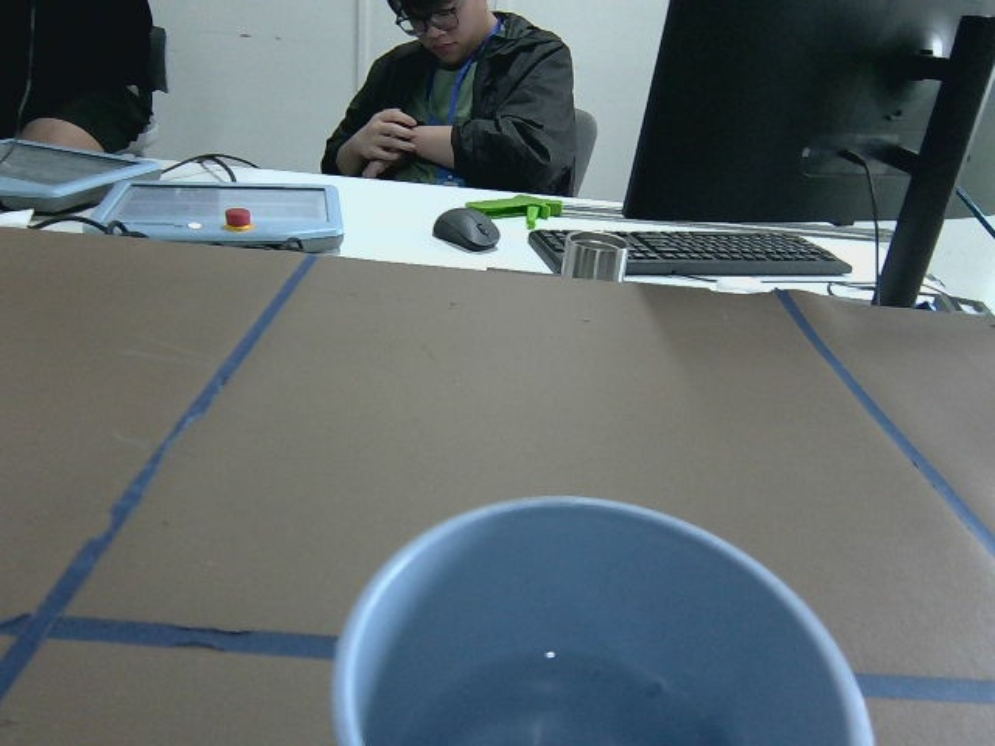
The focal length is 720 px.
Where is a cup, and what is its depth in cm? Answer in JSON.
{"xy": [596, 255], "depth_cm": 64.2}
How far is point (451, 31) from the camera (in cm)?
137.2
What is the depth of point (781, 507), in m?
0.354
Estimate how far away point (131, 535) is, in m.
0.295
